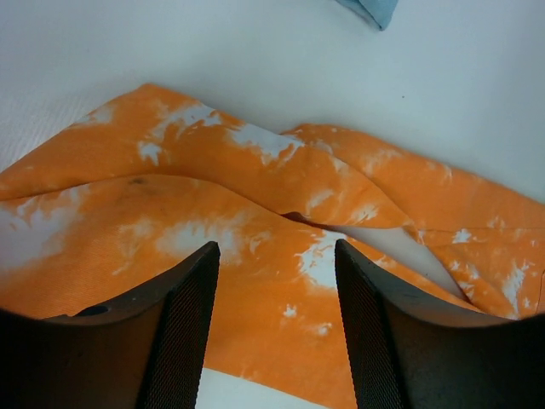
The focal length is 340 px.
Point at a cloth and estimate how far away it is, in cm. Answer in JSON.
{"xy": [157, 175], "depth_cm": 22.8}
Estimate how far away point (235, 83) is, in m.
0.280
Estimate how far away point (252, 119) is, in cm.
29.1
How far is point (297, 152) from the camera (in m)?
0.259
